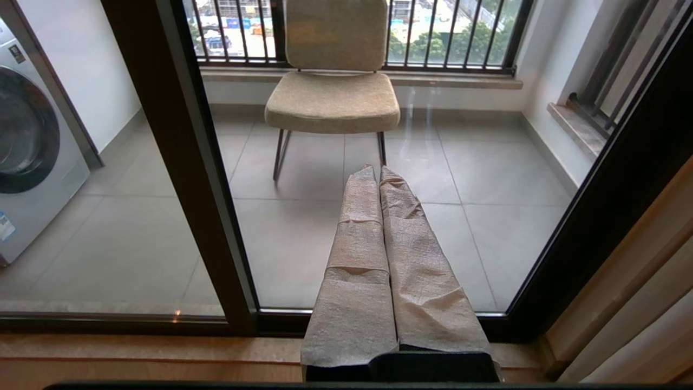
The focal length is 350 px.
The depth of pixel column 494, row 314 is 115.1 cm.
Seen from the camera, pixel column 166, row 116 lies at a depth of 62.3 cm.
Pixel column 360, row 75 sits 173.4 cm from the camera.
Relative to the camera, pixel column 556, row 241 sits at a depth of 85.9 cm.
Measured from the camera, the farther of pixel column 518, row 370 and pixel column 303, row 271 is pixel column 303, row 271.
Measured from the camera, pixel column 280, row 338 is 115.3 cm away.
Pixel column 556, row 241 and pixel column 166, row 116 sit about 89.9 cm from each other.
